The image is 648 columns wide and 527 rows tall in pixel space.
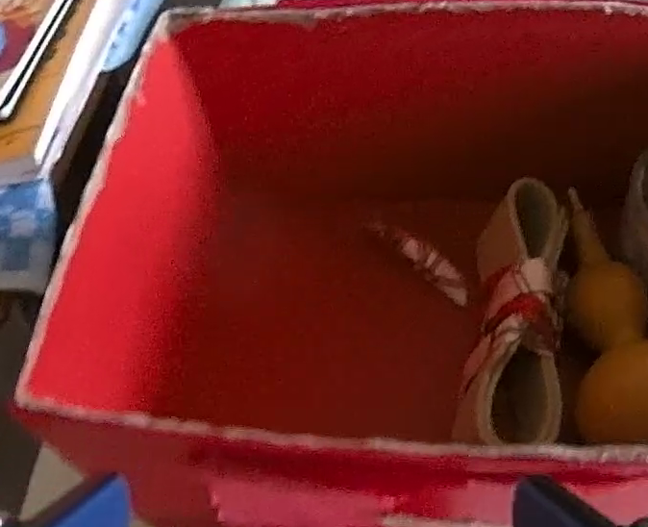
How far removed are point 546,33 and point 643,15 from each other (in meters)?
0.04

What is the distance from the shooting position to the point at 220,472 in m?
0.20

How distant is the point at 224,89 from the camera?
1.015 ft

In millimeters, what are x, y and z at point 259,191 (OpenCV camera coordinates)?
(-33, -37, 365)

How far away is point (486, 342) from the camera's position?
0.886 feet

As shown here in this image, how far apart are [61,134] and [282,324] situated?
0.23 m

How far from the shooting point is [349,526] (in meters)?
0.23

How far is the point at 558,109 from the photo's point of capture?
29.1cm

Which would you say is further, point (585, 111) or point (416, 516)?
point (585, 111)

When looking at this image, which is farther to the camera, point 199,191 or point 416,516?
point 199,191

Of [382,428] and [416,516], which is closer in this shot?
[416,516]

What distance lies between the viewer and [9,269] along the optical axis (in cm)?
39.9

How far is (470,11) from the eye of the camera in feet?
0.85

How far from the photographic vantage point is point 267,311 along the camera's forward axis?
0.33 m

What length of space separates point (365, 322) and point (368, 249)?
0.133ft

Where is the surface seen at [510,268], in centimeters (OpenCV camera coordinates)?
(7.5, 0.2, 27.9)

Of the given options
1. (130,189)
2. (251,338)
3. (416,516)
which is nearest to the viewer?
(416,516)

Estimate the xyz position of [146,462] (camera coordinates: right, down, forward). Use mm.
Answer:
(-53, 59, 201)

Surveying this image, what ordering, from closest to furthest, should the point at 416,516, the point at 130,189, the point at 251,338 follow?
the point at 416,516
the point at 130,189
the point at 251,338

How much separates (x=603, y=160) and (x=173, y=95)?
7.68 inches

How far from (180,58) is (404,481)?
0.20 m

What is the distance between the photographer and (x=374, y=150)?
32.9 centimetres

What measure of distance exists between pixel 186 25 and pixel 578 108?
0.17m
